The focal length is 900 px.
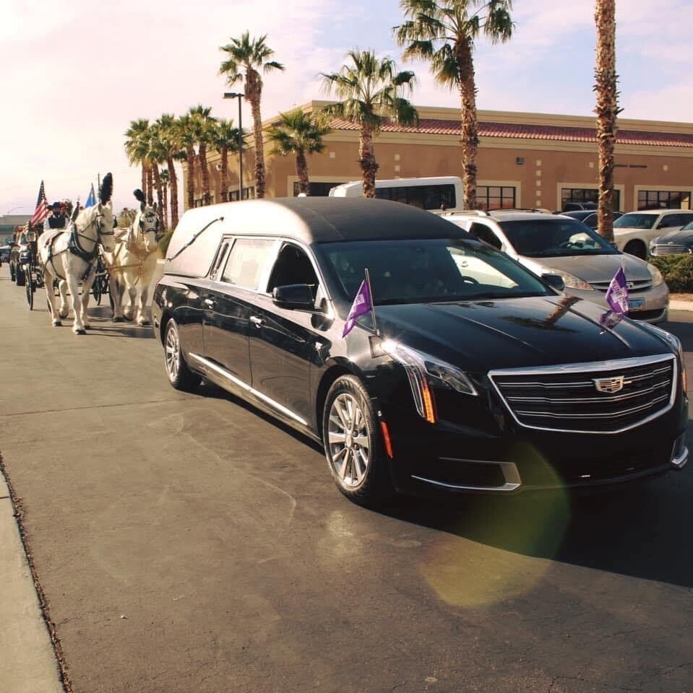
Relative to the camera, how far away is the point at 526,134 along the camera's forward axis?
177 ft

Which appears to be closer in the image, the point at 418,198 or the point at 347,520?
the point at 347,520

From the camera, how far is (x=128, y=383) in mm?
10203

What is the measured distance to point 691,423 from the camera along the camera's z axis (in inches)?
303

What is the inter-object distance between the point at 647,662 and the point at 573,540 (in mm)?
1414

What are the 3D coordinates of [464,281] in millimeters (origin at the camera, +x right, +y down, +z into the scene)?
(876, -486, 6699)

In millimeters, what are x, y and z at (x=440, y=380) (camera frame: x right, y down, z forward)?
(522, 187, 5008)

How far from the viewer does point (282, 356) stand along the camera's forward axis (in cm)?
657

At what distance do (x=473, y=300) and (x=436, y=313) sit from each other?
0.57 meters

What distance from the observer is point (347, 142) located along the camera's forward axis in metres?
50.8

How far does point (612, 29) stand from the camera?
2214 centimetres

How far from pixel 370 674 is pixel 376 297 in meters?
3.17

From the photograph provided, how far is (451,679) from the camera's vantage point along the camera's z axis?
11.5ft

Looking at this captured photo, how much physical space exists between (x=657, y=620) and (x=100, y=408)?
6165mm

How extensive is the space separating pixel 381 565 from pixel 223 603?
2.92ft

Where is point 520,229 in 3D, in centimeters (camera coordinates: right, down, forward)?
(263, -176, 1362)

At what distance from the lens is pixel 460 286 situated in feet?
21.7

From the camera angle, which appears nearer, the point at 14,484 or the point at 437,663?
the point at 437,663

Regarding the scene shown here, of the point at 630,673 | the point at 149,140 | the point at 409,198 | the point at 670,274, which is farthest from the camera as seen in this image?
the point at 149,140

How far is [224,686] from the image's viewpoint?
3465mm

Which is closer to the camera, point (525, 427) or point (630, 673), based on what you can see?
point (630, 673)

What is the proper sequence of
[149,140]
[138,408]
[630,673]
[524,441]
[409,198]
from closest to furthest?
1. [630,673]
2. [524,441]
3. [138,408]
4. [409,198]
5. [149,140]

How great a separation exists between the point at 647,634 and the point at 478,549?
120 centimetres
